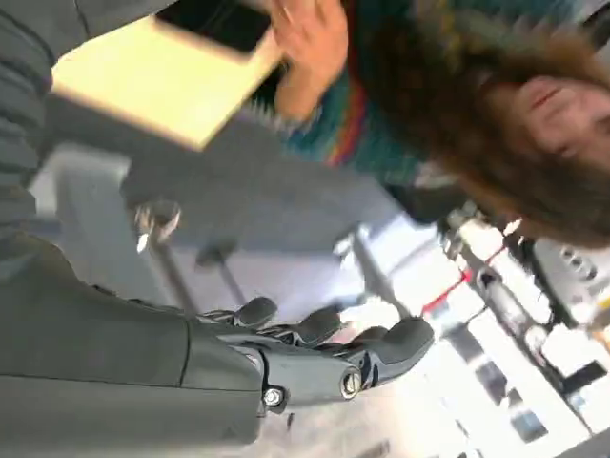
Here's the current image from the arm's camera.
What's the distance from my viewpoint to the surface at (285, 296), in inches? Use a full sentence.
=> Looking through the camera, the surface at (285, 296) is about 166.0 in away.
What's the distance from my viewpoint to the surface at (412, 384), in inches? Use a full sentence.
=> Looking through the camera, the surface at (412, 384) is about 193.1 in away.
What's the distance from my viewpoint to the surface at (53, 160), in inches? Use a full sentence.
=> Looking through the camera, the surface at (53, 160) is about 54.8 in away.
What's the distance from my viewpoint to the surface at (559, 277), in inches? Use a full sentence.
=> Looking through the camera, the surface at (559, 277) is about 60.2 in away.
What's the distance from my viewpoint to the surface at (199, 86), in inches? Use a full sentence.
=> Looking through the camera, the surface at (199, 86) is about 21.1 in away.
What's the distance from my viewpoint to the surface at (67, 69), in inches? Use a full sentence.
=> Looking through the camera, the surface at (67, 69) is about 16.8 in away.
